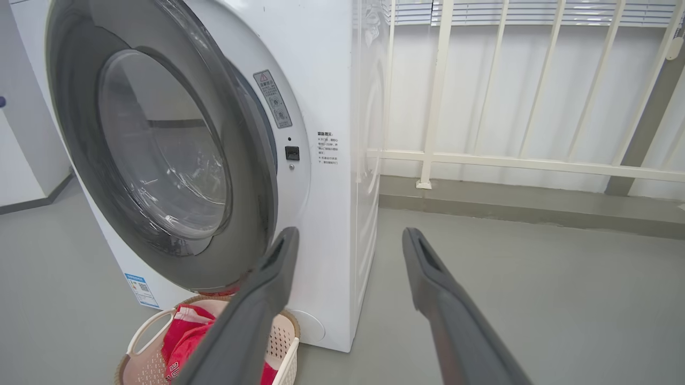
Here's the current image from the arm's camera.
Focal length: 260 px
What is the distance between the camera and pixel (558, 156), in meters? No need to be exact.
Roughly 1.13 meters from the viewpoint.
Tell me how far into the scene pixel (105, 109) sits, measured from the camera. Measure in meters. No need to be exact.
That's 0.43 meters.
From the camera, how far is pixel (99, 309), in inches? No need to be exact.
The camera is 28 inches from pixel (99, 309).
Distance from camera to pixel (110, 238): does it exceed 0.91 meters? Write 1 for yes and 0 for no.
0
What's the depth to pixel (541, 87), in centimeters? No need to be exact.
Looks like 99 centimeters.
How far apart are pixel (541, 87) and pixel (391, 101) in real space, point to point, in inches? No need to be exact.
Approximately 23 inches.
